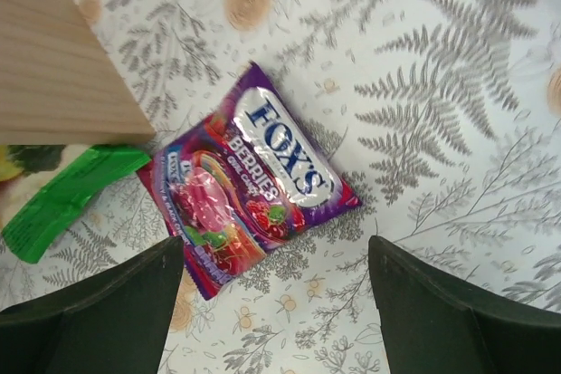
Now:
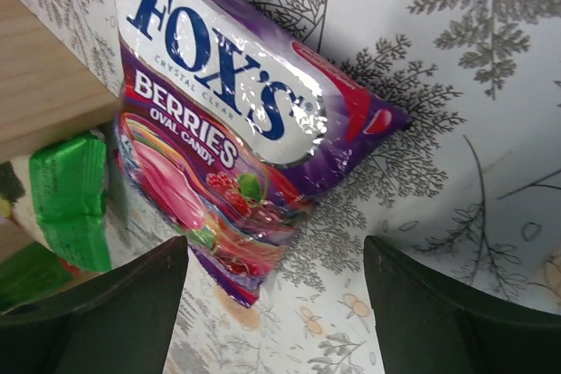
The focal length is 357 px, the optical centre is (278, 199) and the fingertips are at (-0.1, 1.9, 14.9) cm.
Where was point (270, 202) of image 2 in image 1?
[285, 224]
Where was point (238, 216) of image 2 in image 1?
[257, 228]
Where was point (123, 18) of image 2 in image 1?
[242, 110]
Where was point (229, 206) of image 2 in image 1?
[253, 221]
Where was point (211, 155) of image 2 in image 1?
[257, 191]
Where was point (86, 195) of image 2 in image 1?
[86, 189]
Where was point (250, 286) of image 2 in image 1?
[222, 281]
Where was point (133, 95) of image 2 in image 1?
[224, 145]
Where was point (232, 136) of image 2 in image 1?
[279, 186]
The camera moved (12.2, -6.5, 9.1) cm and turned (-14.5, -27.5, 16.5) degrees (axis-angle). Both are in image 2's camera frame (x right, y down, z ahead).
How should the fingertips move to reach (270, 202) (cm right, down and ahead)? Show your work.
In image 1: (285, 224)
Lens distortion: small
With the camera's turn undone = (285, 224) rotated by (14.5, 27.5, -16.5) degrees = (467, 98)
Disparity in x = 467 - 270 = 197 px
Pixels from centre = 467 - 278 = 189 px
Depth = (focal length * move right - pixels from centre * move ahead) / disparity = (357 * 12.2 - 189 * 9.1) / 197 = (4355.4 - 1719.9) / 197 = 2635.5 / 197 = 13.4 cm
Right of the camera = (x - centre x) * depth / focal length = (270 - 278) * 13.4 / 357 = -0.3 cm
Down from the camera = (y - centre y) * depth / focal length = (202 - 199) * 13.4 / 357 = 0.1 cm
Offset = (right, down, depth) - fingertips = (-0.3, 0.1, 13.4) - (-0.1, 1.9, 14.9) = (-0.2, -1.8, -1.5) cm
Between the fingers? no
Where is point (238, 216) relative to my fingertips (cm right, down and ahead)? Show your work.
In image 1: (257, 228)
Lens distortion: small
With the camera's turn undone = (257, 228) rotated by (14.5, 27.5, -16.5) degrees = (433, 113)
Disparity in x = 433 - 238 = 195 px
Pixels from centre = 433 - 278 = 155 px
Depth = (focal length * move right - pixels from centre * move ahead) / disparity = (357 * 12.2 - 155 * 9.1) / 195 = (4355.4 - 1410.5) / 195 = 2944.9 / 195 = 15.1 cm
Right of the camera = (x - centre x) * depth / focal length = (238 - 278) * 15.1 / 357 = -1.7 cm
Down from the camera = (y - centre y) * depth / focal length = (216 - 199) * 15.1 / 357 = 0.7 cm
Offset = (right, down, depth) - fingertips = (-1.7, 0.7, 15.1) - (-0.1, 1.9, 14.9) = (-1.6, -1.2, 0.2) cm
Between the fingers? maybe
